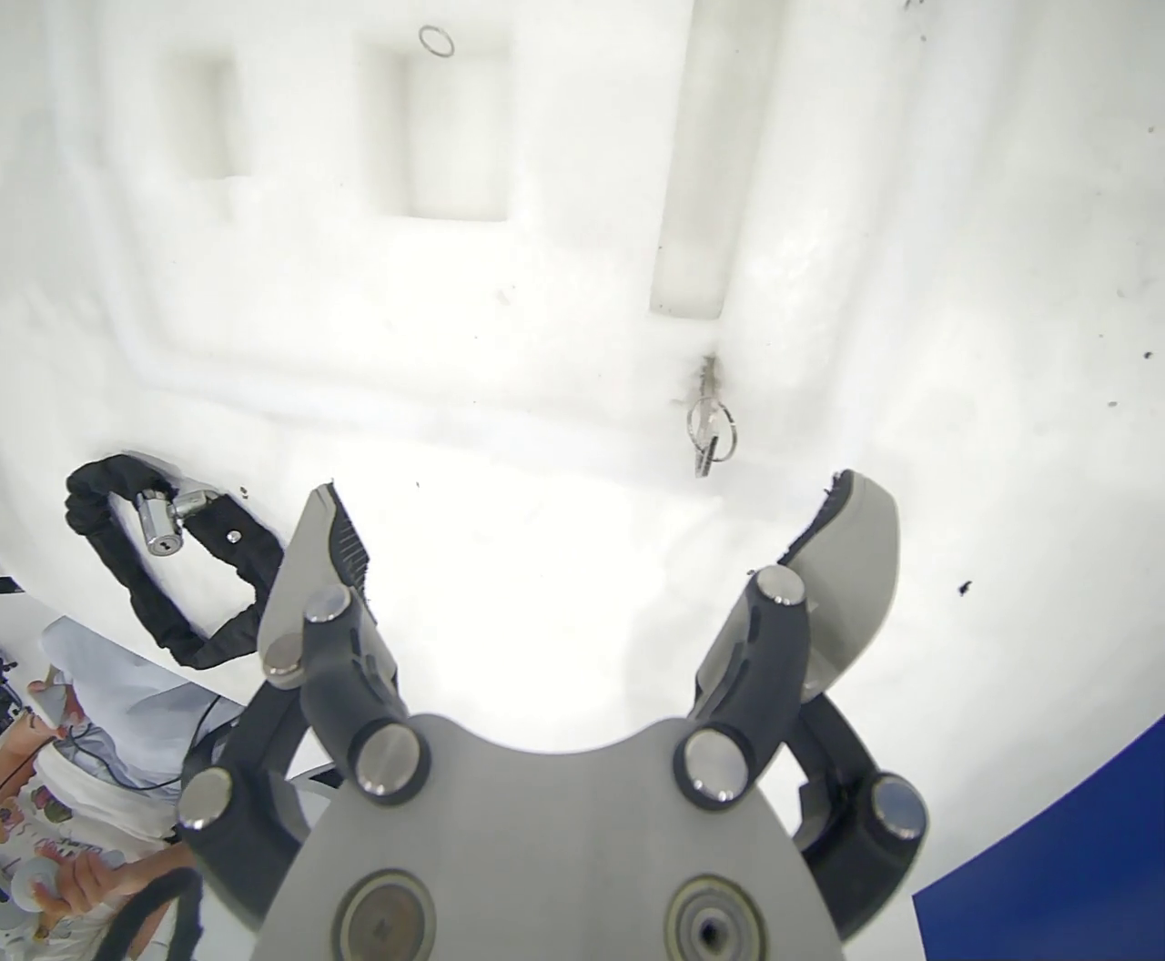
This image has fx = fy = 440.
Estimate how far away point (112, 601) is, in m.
0.402
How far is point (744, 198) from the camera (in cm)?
11.7
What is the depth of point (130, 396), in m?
0.263
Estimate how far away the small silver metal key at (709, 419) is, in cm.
15.3
